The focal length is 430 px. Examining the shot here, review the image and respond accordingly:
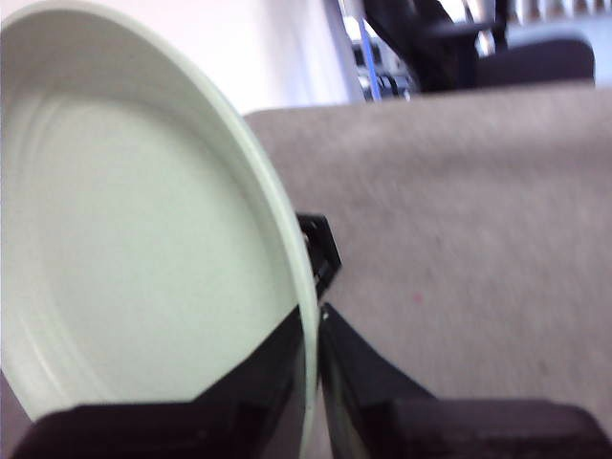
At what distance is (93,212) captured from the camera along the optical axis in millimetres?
181

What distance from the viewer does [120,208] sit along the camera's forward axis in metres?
0.175

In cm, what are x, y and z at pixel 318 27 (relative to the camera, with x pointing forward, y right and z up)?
(130.8, 1.7, 60.9)

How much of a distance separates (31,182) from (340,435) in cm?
17.3

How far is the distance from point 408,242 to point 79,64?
0.439 metres

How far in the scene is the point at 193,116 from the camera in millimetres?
147

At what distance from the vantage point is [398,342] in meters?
0.431

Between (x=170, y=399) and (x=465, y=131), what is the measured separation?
625 mm

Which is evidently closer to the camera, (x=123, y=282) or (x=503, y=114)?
(x=123, y=282)

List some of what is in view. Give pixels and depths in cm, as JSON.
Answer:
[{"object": "plate", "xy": [135, 240], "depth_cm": 17.6}]

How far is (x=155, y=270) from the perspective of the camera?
0.575 feet

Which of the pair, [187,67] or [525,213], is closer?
[187,67]

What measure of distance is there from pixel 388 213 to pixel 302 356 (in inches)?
19.45

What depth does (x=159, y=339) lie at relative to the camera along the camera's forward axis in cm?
18.2

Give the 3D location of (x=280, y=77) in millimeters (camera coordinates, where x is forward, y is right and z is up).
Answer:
(1146, -86, 402)

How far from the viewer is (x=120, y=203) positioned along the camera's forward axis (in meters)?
0.174

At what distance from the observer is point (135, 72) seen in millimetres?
149

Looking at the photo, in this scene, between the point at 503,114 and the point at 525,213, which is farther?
the point at 503,114
